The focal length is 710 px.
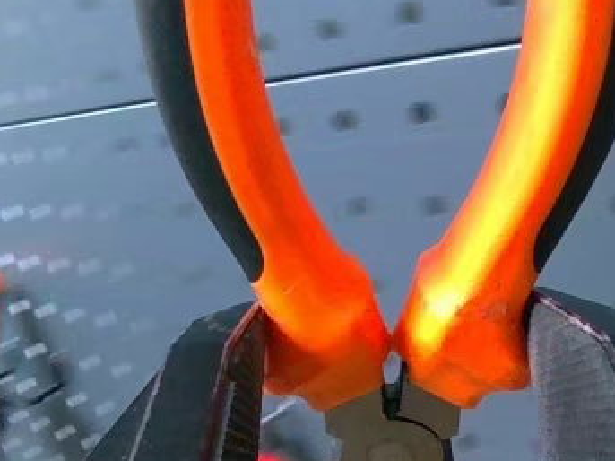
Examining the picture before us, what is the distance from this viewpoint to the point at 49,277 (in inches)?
13.92

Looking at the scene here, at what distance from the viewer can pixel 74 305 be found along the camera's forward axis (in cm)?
34.8

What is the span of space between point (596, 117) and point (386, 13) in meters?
0.13

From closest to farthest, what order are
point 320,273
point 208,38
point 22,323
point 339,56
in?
point 208,38
point 320,273
point 339,56
point 22,323

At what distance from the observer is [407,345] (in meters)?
0.10

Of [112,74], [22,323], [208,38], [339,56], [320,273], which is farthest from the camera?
[22,323]

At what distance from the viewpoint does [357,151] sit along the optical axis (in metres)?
0.21

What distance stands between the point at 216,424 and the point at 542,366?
4.4cm

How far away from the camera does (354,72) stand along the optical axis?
20.5 cm

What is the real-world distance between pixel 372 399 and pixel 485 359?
1.9cm

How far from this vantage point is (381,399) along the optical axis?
10.2 centimetres

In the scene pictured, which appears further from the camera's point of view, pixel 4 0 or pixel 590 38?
pixel 4 0

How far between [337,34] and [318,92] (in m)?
0.02

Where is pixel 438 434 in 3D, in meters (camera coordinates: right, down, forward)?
(0.020, 0.031, 0.104)

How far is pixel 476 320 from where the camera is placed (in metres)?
0.09

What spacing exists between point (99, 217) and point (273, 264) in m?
0.24

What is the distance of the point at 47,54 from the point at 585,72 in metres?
0.27

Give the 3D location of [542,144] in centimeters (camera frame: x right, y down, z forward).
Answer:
(2.6, -0.9, 7.7)

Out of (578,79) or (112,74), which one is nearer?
(578,79)

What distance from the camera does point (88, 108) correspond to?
0.29 metres

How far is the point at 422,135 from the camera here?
7.80 inches

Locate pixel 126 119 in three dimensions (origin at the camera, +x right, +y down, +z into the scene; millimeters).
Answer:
(-70, -43, 280)

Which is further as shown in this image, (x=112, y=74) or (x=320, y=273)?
(x=112, y=74)
